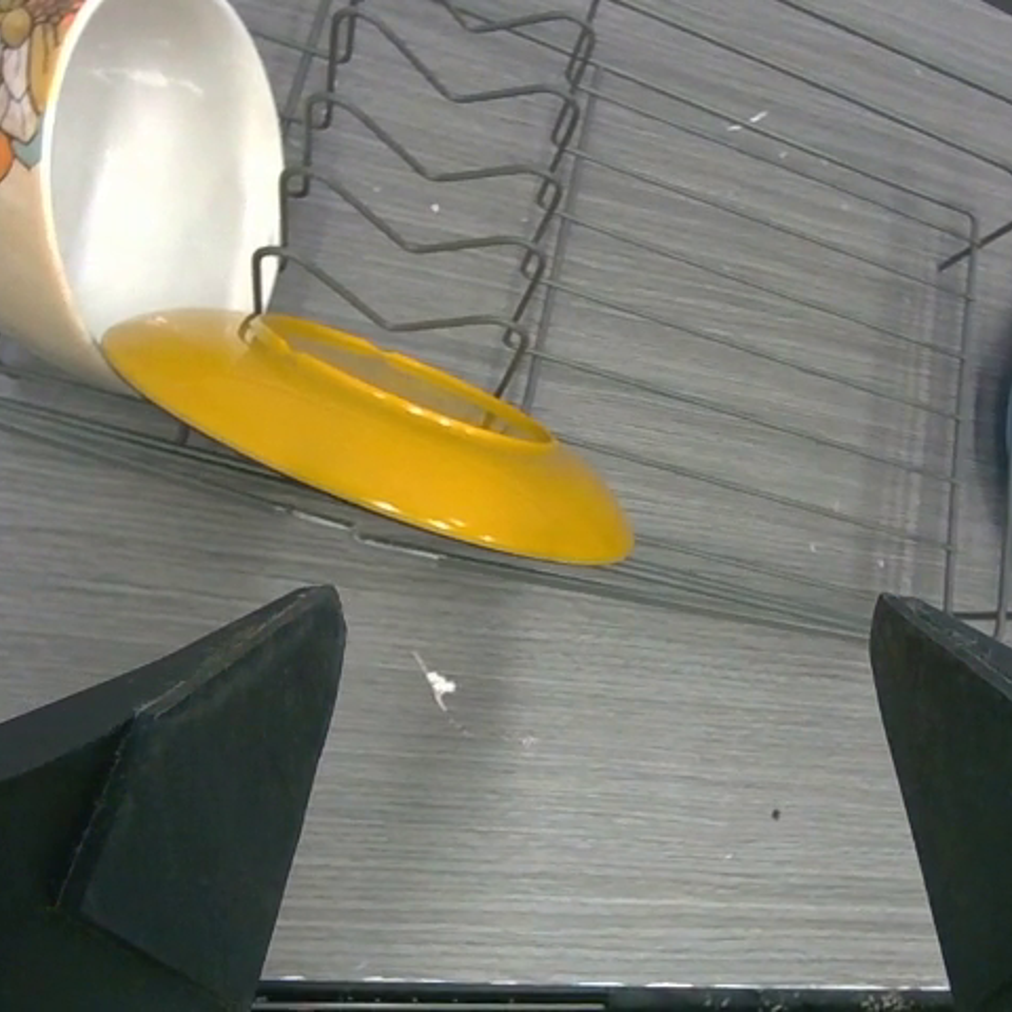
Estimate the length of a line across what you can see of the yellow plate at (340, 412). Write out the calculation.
Physical size ≈ 13.8 cm
Opposite edges: (120, 323), (631, 533)
Apparent size = √((631 − 120)² + (533 − 323)²) = 552 px
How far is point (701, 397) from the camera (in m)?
0.39
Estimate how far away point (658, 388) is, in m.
0.38
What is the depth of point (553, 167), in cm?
38.2
